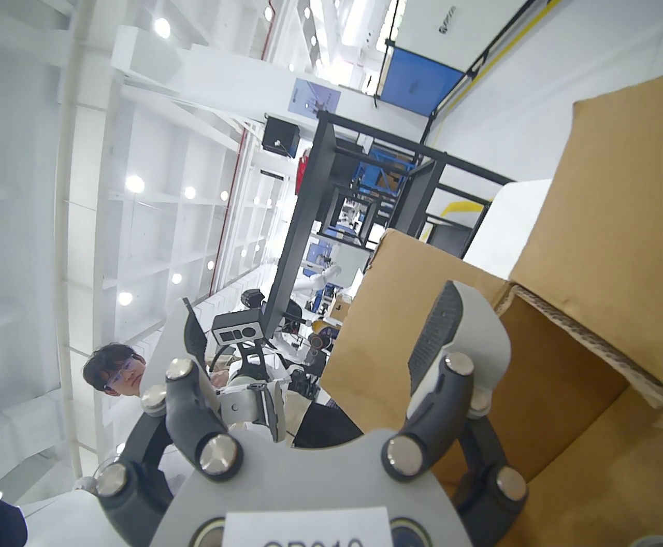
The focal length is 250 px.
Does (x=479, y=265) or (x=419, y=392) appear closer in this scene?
(x=419, y=392)

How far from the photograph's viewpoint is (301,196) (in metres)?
0.725

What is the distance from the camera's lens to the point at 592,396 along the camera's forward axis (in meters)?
0.205

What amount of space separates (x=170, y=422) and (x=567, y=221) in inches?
7.98

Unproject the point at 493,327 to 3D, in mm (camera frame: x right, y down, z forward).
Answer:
(52, 17, 77)

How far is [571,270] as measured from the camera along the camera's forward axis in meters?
0.127

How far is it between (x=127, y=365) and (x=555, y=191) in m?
1.321

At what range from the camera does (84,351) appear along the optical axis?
10.739 ft

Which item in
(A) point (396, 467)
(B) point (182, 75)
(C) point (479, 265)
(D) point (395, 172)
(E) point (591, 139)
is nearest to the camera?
(A) point (396, 467)

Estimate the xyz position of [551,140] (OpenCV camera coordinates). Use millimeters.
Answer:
(1231, -721, 1275)

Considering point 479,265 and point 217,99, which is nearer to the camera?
point 479,265

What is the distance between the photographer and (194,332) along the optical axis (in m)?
0.102

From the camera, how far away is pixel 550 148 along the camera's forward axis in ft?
4.149

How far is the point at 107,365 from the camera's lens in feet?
3.072

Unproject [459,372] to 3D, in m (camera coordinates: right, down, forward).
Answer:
(0.036, 0.028, 0.068)

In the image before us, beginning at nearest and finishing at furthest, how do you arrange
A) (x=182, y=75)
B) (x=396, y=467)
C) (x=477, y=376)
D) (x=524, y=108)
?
(x=396, y=467) < (x=477, y=376) < (x=524, y=108) < (x=182, y=75)

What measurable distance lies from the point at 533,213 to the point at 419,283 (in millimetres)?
313

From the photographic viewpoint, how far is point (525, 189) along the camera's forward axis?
0.437 metres

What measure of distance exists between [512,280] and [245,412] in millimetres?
296

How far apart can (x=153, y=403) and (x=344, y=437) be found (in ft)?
3.410

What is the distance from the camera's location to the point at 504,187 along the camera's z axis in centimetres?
50.5

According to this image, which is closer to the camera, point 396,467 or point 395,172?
point 396,467

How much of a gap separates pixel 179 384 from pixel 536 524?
1.194 feet
